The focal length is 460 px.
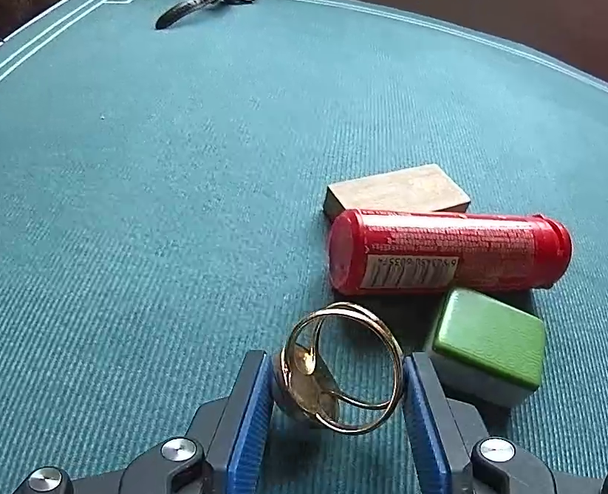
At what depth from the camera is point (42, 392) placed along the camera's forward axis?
11.9 cm

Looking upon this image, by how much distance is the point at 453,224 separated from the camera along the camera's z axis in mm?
145

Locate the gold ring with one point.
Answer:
(345, 372)

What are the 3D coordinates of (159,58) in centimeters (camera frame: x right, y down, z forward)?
(-9.7, -12.3, 27.1)

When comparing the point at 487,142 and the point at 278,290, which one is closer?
the point at 278,290

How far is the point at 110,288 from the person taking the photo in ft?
0.49

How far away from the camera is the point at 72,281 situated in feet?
0.49

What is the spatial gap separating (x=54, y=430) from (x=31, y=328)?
0.04 meters

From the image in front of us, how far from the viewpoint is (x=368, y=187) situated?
0.604 feet

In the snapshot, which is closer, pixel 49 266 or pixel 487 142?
pixel 49 266

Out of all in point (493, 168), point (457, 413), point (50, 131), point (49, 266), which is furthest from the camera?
point (493, 168)

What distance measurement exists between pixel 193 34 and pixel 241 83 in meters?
0.09

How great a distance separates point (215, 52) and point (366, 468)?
269mm

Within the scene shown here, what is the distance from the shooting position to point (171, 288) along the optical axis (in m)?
0.15

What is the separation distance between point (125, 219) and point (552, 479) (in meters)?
0.17

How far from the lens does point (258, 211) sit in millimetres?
186

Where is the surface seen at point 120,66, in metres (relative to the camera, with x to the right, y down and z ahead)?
(-0.120, -0.116, 0.261)

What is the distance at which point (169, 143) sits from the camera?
0.687 ft
